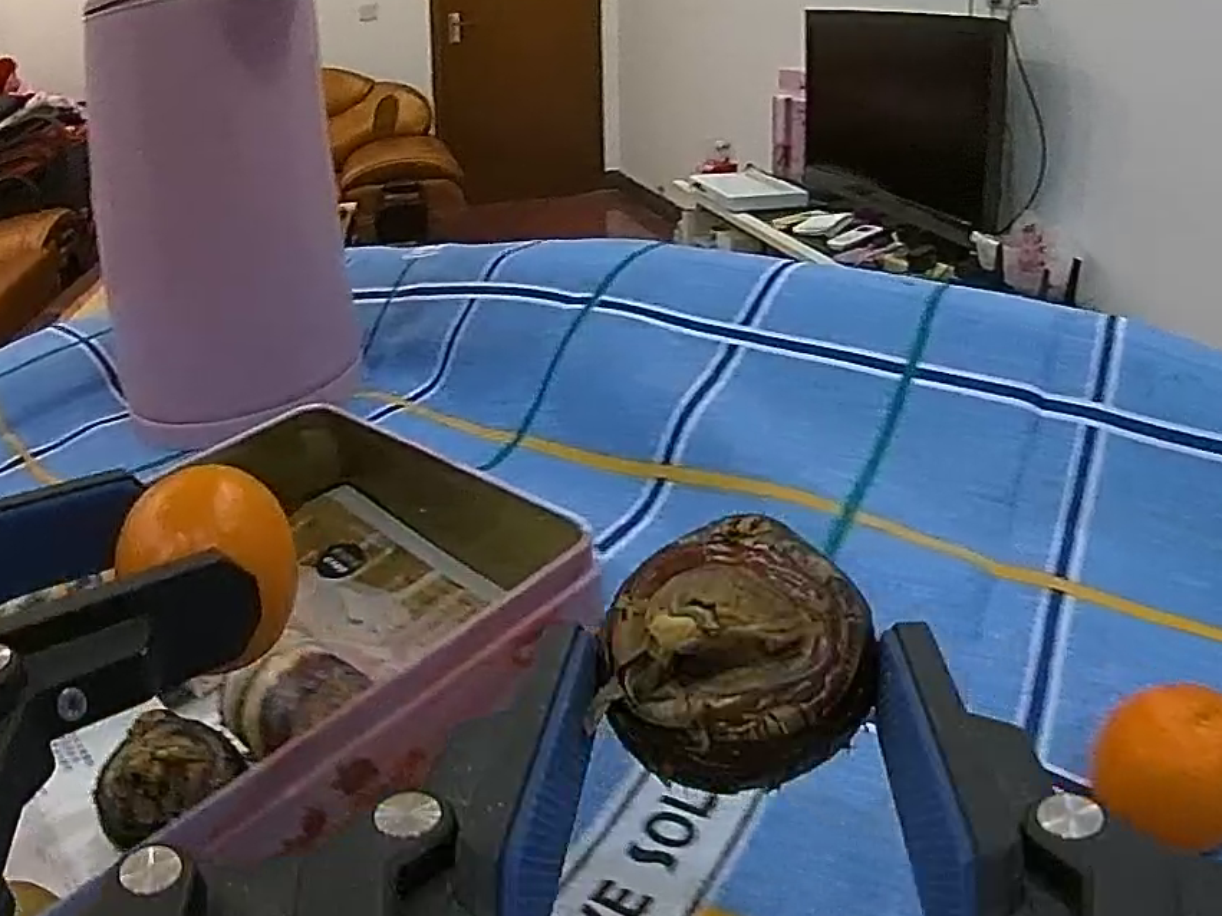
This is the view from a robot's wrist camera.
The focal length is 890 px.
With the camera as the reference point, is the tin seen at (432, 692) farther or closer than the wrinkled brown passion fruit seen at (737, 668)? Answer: farther
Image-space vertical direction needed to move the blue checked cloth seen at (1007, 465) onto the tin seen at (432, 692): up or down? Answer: down
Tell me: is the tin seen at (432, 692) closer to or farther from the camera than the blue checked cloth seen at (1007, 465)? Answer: closer
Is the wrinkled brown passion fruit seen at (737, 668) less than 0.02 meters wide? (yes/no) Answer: no
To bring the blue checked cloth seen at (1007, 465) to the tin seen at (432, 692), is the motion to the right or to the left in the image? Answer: left
